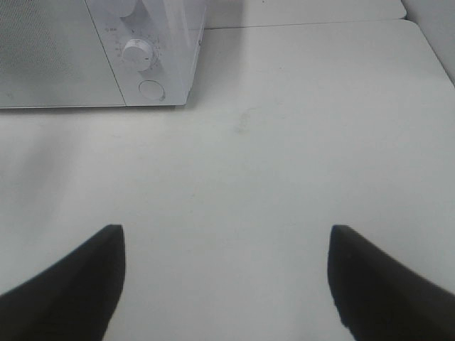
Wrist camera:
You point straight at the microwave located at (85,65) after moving 18.6 cm left and 1.5 cm up.
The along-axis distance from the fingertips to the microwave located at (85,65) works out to 40.4 cm.
